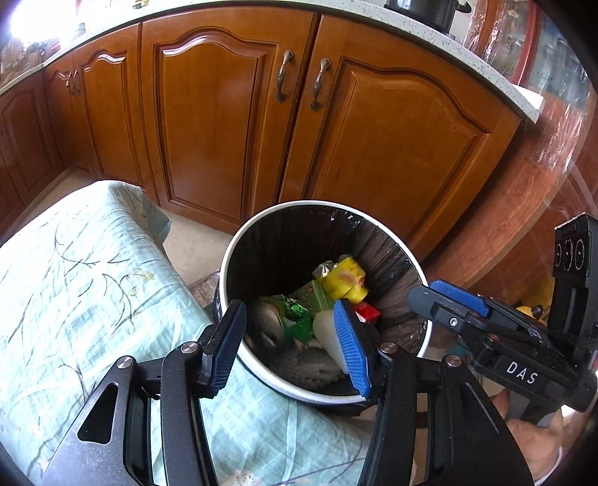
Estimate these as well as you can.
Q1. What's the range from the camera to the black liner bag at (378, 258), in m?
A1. ~0.259 m

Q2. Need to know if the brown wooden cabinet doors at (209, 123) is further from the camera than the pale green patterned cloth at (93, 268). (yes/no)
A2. yes

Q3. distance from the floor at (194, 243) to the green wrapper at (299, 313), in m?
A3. ~0.622 m

